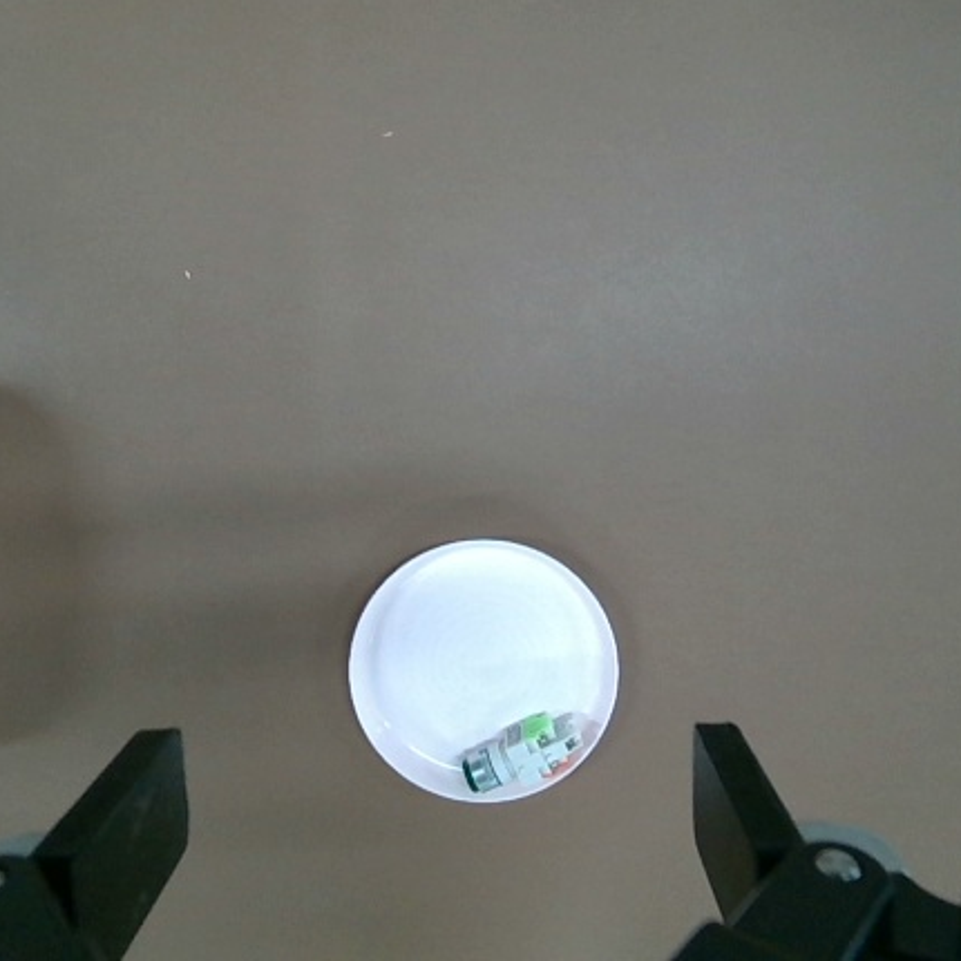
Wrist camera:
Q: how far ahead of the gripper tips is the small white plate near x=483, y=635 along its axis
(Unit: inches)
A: 16.8
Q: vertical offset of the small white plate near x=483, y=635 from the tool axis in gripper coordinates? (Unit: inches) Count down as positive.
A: 5.3
